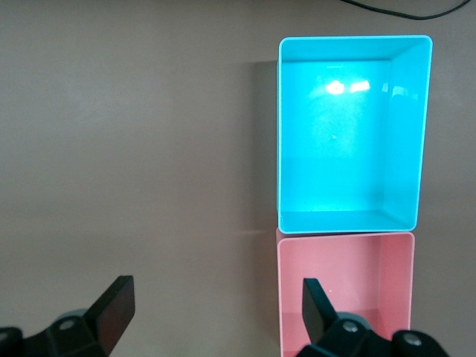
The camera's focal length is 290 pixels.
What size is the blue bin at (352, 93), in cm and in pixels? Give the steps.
True span ≈ 32.3 cm
Opposite edges: (353, 231), (355, 36)
Span in pixels = √((355 − 353)² + (231 − 36)²) = 195 px
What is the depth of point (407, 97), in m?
0.51
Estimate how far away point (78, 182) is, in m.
0.59
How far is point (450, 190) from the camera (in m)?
0.58
